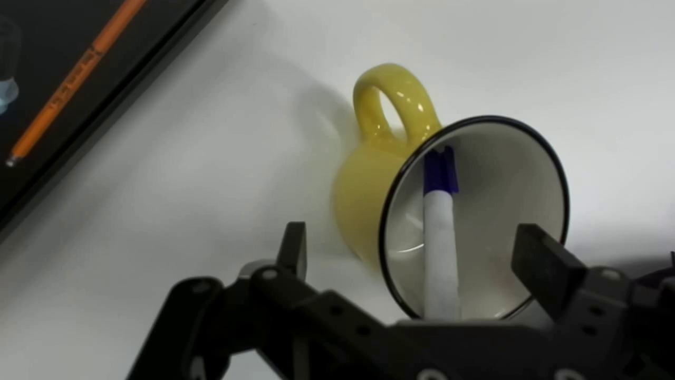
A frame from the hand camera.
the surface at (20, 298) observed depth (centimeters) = 19.7
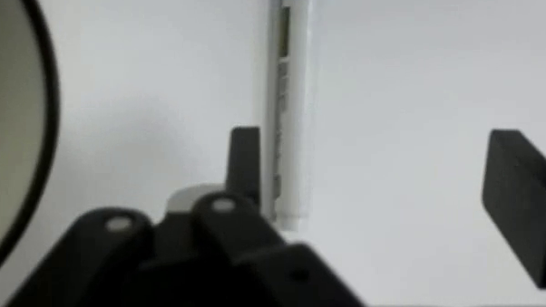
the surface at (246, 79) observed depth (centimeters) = 25.7
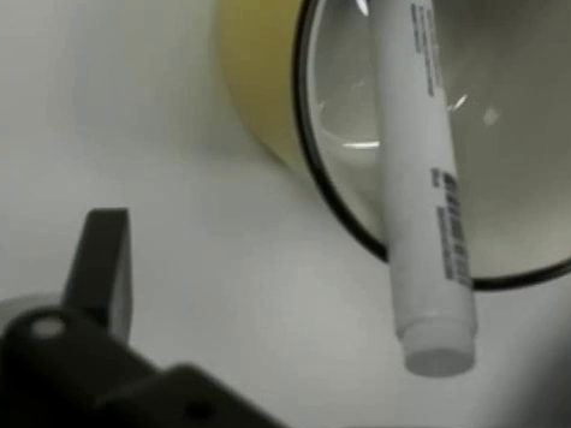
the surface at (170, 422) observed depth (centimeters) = 9.1
